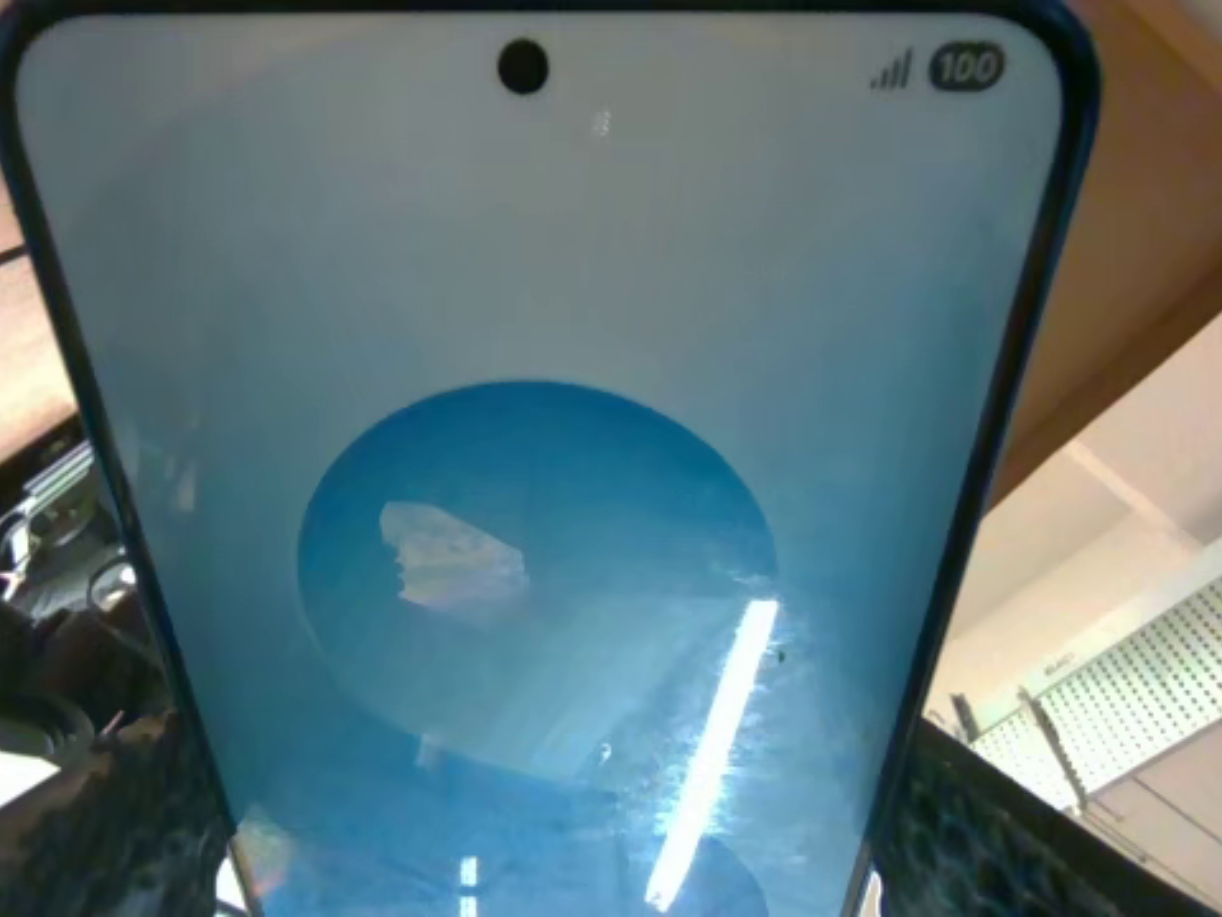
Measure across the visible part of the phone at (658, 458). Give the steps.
True size ≈ 7.5 cm
Edges: (100, 458), (994, 458)
Apparent size = 994 - 100 = 894 px
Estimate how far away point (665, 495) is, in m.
0.071
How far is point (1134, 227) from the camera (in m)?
0.753
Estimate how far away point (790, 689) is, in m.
0.080
